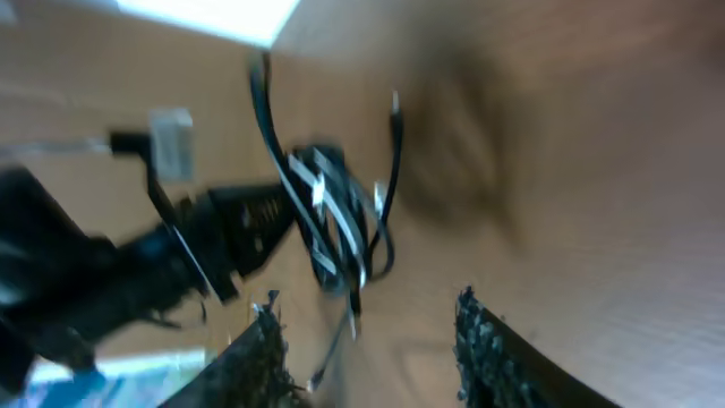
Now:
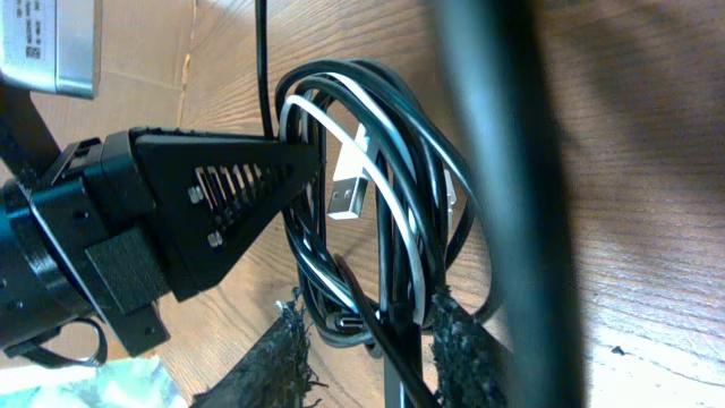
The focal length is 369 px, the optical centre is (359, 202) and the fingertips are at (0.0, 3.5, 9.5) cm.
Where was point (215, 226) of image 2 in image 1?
[259, 238]
